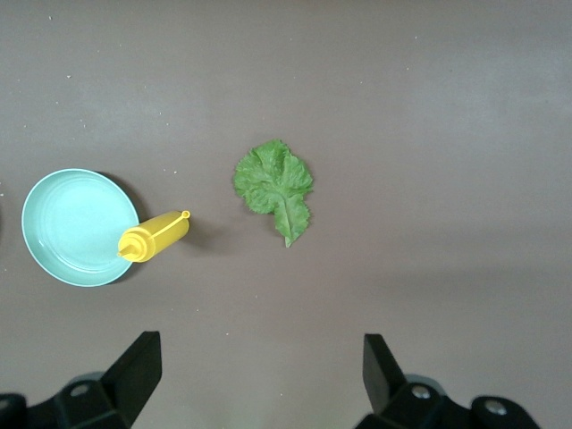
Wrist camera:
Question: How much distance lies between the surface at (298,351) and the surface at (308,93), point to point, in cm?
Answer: About 43.8 cm.

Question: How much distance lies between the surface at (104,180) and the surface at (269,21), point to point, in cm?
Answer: About 36.0 cm.

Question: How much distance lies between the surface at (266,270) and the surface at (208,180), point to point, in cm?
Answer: About 17.8 cm.

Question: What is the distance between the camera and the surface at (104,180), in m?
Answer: It's roughly 0.555 m from the lens.

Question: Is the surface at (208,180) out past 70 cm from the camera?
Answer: no

